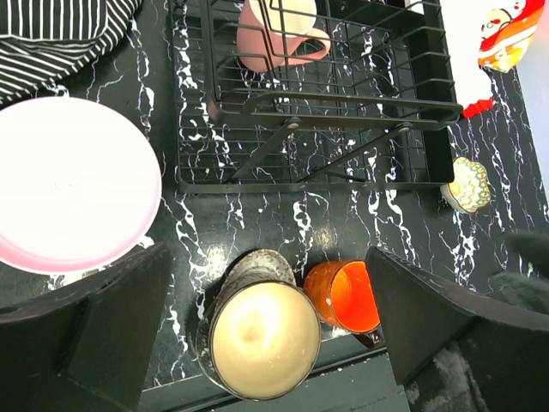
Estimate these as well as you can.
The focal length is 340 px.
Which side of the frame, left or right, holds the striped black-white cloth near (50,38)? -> left
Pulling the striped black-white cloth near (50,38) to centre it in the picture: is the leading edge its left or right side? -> right
